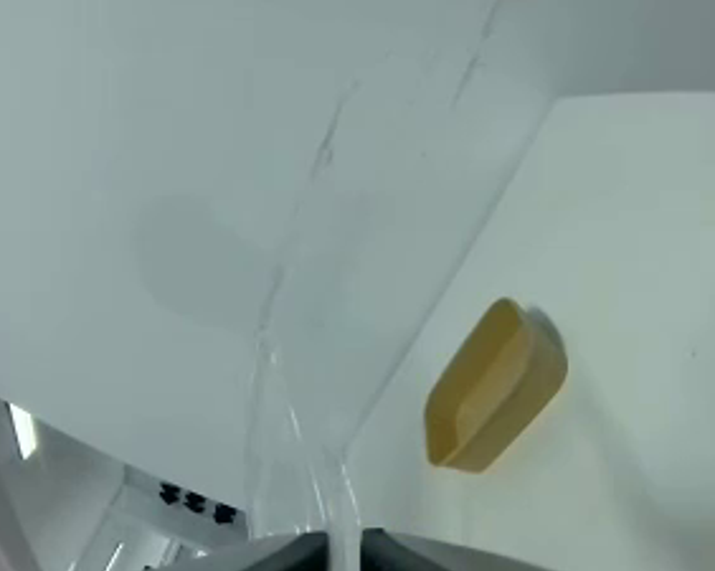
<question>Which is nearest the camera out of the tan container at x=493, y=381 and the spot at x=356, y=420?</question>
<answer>The tan container at x=493, y=381</answer>
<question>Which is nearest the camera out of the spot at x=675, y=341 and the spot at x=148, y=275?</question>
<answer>The spot at x=675, y=341</answer>
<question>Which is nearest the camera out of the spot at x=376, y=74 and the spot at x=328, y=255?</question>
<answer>The spot at x=376, y=74</answer>
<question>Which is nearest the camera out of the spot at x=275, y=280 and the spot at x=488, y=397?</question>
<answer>The spot at x=488, y=397</answer>
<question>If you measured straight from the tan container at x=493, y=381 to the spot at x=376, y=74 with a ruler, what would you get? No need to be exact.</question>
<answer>~47 centimetres</answer>
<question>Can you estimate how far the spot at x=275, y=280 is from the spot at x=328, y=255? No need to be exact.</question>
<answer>~11 centimetres</answer>
